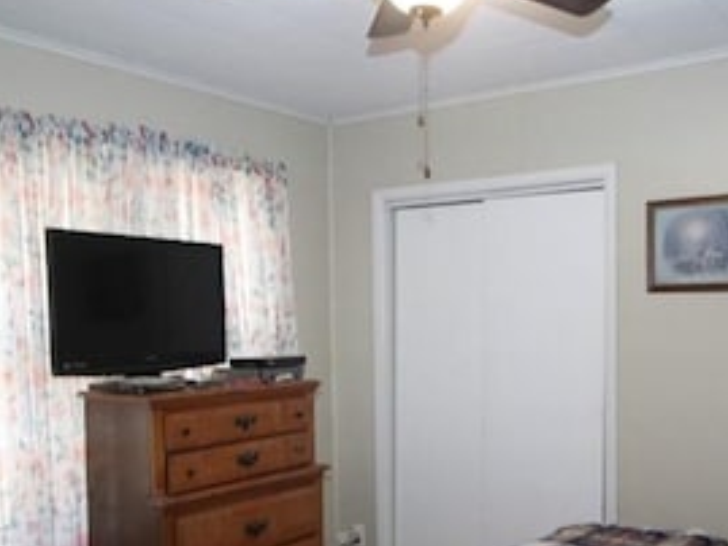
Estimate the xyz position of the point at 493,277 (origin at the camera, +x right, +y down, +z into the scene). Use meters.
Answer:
(0.63, 0.03, 3.93)

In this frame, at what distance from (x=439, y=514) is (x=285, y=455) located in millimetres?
1066

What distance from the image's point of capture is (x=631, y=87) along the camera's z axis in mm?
3493

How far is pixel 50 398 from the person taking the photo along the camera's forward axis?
3194 millimetres

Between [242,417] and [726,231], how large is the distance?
2.02 m

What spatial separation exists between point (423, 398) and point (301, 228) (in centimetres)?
106

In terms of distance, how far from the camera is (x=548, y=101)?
375cm

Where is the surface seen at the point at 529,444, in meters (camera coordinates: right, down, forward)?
(0.77, 0.80, 3.76)

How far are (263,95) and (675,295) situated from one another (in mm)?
2068

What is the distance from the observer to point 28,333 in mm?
3151

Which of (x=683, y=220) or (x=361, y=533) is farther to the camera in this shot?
(x=361, y=533)

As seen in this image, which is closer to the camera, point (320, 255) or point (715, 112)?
point (715, 112)

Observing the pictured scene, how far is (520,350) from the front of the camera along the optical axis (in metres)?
3.82

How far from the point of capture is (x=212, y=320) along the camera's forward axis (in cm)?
355

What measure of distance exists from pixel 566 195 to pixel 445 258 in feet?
2.30

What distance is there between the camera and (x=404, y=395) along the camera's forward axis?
424 cm

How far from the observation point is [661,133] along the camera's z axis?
340cm

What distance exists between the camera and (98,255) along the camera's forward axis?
125 inches

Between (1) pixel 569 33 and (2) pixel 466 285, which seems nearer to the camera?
(1) pixel 569 33

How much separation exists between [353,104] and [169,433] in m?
1.93

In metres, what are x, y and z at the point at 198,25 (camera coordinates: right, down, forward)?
(-0.56, -0.85, 3.11)
